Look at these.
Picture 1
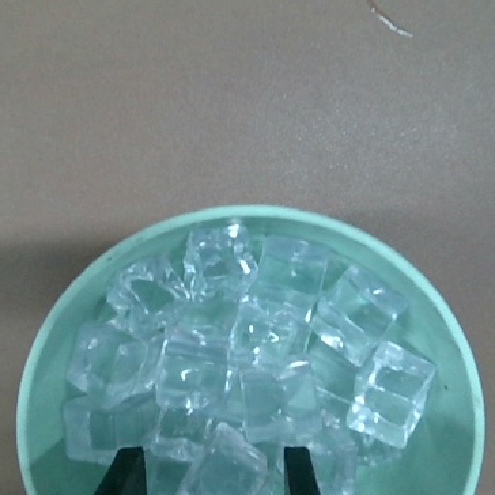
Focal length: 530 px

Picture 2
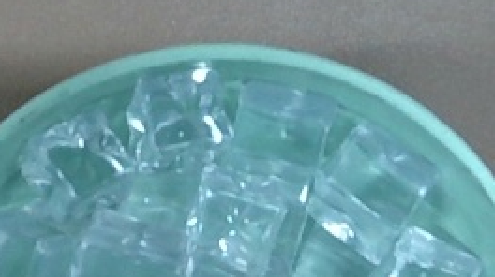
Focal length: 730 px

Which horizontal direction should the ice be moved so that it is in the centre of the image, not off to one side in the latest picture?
left
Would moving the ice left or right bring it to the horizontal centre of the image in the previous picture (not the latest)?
left
